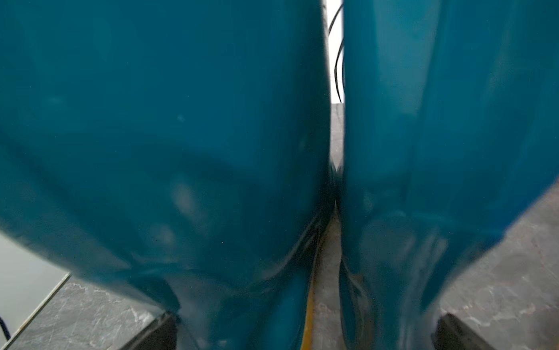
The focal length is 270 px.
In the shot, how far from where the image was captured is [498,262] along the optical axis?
0.200 meters

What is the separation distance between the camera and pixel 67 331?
0.236 meters

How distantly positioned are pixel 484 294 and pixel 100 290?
1.054 feet

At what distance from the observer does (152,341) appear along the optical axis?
85mm

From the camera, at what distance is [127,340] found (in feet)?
0.716

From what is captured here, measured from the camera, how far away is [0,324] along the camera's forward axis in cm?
29.2

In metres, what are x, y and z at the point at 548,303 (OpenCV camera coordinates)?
(0.191, 0.086, 0.171)

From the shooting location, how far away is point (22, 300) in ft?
1.012

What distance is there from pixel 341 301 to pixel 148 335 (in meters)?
0.151

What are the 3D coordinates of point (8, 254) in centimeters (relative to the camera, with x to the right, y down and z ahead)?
(-26.8, 7.4, 29.9)

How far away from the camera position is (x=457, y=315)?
18.0 centimetres

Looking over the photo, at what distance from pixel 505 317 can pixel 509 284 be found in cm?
2.7

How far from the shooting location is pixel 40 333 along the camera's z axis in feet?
0.785

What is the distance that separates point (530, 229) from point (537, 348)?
10.3 centimetres

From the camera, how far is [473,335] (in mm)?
75

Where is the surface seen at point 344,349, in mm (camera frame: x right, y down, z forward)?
(45, 111, 180)
